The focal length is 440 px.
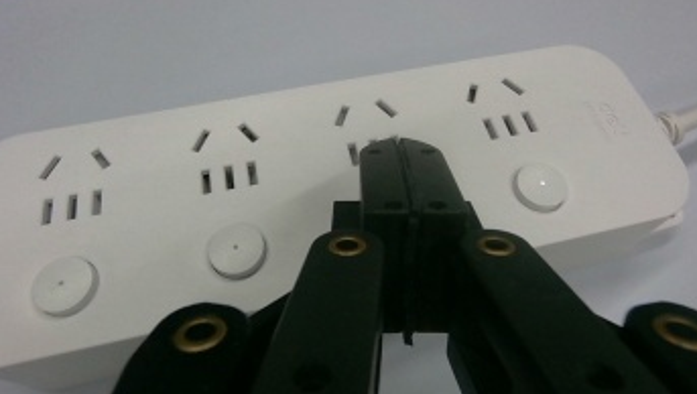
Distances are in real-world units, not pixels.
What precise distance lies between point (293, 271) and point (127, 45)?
0.144 meters

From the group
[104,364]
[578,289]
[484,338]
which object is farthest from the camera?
[578,289]

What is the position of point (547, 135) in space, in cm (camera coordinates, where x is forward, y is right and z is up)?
(13.1, 6.0, 1.9)

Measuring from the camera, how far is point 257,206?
120 mm

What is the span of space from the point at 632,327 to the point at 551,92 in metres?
0.098

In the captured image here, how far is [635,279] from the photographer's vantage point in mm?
140

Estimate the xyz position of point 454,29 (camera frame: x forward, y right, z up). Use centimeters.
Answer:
(19.7, 4.8, 7.5)

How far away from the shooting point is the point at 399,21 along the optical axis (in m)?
0.200

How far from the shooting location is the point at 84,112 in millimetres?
176

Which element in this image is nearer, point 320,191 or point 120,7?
point 320,191

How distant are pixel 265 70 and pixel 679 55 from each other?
181 mm

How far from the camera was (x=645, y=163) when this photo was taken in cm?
12.6

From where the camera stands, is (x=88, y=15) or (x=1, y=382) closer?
(x=1, y=382)

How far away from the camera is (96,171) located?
0.411 feet

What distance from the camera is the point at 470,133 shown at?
0.131 metres

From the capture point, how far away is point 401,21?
0.655 feet

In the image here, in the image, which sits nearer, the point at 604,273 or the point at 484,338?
the point at 484,338

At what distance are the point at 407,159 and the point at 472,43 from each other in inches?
4.67

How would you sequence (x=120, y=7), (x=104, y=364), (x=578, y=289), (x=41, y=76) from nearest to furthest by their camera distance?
1. (x=104, y=364)
2. (x=578, y=289)
3. (x=41, y=76)
4. (x=120, y=7)

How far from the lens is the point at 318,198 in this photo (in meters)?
0.121

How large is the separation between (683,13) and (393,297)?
216mm

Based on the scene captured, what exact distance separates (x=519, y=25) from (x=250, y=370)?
0.194 metres

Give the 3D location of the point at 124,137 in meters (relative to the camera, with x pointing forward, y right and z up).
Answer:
(0.131, -0.065, 0.017)
